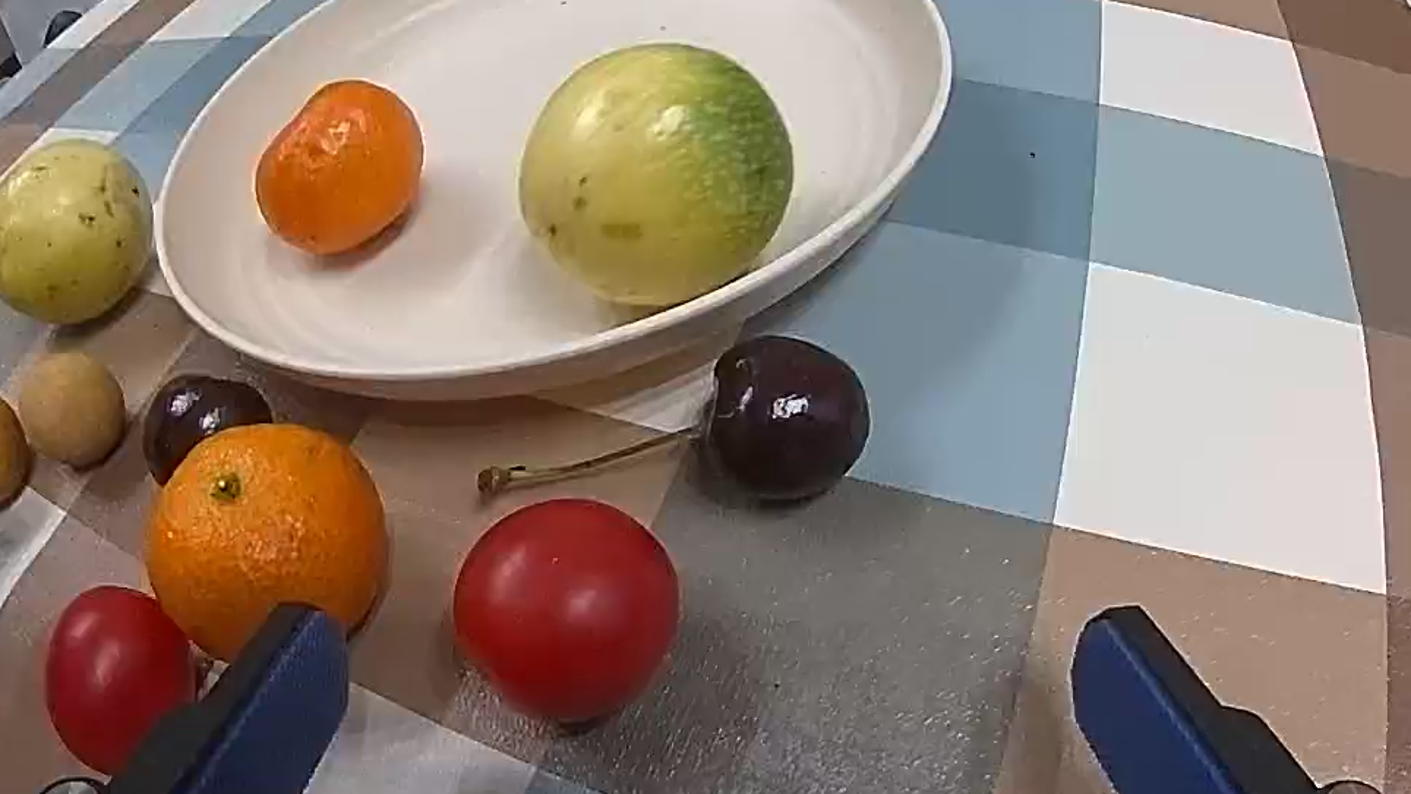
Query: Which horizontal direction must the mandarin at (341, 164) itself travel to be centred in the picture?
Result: Right
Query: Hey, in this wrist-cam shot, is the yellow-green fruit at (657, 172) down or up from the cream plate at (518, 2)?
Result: Down
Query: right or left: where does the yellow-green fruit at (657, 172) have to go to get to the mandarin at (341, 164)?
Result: Left
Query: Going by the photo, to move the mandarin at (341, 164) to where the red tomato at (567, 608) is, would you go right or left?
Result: Right
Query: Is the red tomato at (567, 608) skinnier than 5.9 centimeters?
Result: Yes
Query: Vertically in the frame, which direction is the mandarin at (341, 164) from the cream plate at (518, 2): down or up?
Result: Down
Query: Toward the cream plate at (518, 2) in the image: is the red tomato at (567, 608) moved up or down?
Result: Up
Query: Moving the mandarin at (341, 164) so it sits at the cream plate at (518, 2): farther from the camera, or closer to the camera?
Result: Farther
